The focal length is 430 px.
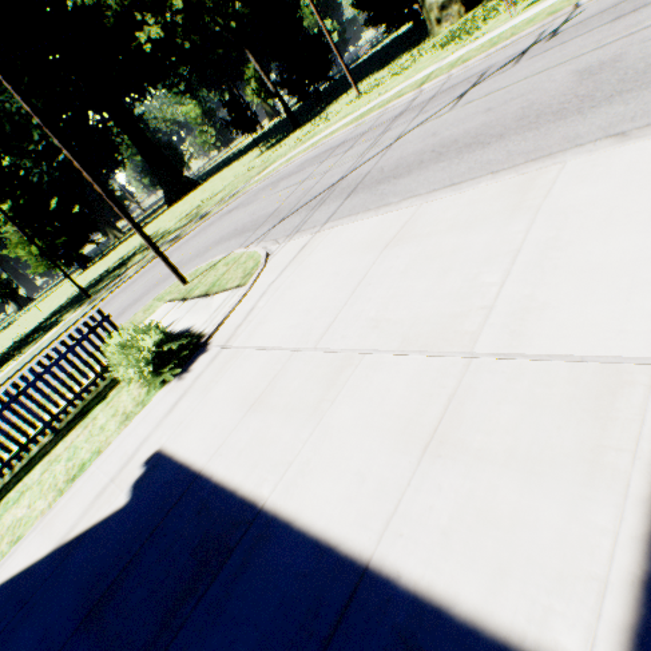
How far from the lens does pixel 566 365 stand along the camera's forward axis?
3.13 metres

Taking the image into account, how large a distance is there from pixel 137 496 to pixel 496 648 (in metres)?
4.27

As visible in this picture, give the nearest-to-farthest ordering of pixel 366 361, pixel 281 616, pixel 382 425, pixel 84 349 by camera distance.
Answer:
pixel 281 616 → pixel 382 425 → pixel 366 361 → pixel 84 349

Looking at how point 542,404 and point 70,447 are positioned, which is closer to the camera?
point 542,404

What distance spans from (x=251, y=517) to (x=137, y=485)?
7.50 feet

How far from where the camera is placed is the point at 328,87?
55.1m

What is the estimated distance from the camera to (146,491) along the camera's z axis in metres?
5.00

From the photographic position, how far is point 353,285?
6000 mm

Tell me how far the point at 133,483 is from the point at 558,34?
513 inches

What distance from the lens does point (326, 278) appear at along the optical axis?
6.70 meters

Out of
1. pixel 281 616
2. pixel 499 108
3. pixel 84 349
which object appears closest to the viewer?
pixel 281 616

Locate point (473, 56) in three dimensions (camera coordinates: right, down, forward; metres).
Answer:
(4.69, -8.53, 13.69)

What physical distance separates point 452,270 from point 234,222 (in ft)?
41.2

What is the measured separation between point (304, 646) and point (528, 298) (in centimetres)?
318

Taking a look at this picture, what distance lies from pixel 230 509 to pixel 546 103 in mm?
7857

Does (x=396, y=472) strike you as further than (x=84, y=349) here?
No

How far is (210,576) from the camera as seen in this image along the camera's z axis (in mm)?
3459

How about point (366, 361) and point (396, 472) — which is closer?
point (396, 472)

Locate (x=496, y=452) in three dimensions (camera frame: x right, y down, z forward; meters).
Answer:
(1.15, 0.85, 2.91)

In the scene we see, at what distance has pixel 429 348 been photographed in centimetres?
412

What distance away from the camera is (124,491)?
528cm

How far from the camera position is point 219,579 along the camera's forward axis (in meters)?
3.38

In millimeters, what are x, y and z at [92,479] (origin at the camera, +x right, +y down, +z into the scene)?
(-3345, 2202, 6055)
